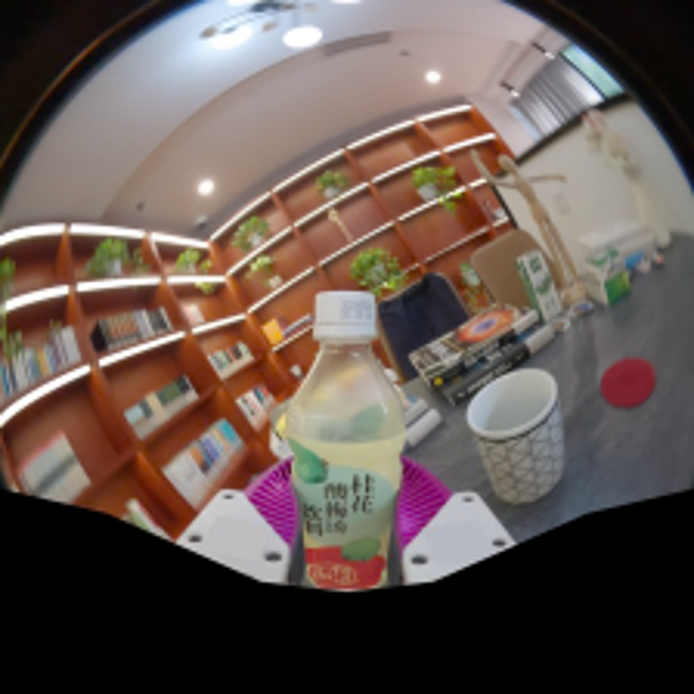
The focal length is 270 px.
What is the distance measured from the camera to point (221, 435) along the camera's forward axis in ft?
5.16

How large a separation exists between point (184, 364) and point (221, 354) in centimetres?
47.2

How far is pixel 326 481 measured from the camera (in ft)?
0.32

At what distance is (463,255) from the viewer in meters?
2.25

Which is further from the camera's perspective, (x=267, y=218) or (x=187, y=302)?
(x=267, y=218)

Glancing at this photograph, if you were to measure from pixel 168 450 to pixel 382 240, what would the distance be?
2337 millimetres

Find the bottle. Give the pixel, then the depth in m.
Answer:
(342, 450), 0.095 m

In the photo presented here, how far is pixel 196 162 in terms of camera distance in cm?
144.2

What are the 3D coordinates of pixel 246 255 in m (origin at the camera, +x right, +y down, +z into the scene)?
(-0.971, -0.853, 2.343)

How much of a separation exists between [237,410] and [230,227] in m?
1.80

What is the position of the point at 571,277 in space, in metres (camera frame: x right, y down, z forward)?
(0.458, -0.140, 0.395)

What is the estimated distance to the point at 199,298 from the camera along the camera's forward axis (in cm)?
221.8

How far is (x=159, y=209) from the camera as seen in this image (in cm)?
163.1

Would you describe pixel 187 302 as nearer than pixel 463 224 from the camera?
Yes

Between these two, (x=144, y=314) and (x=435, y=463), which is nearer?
(x=435, y=463)

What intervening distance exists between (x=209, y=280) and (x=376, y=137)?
2.07 m

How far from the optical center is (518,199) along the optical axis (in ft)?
3.27

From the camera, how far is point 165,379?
1504mm
